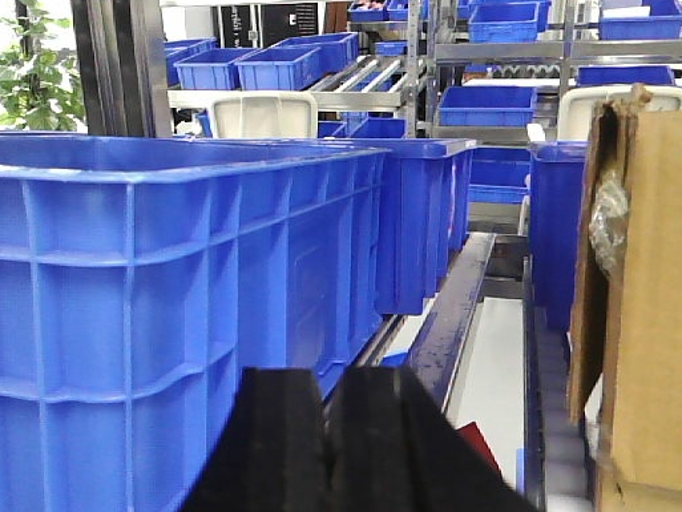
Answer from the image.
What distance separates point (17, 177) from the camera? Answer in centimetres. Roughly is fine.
20 centimetres.
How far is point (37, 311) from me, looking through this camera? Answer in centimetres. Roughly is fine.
22 centimetres.
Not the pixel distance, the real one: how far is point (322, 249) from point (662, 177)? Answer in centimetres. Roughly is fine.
21 centimetres.
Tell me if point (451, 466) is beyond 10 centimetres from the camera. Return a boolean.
False
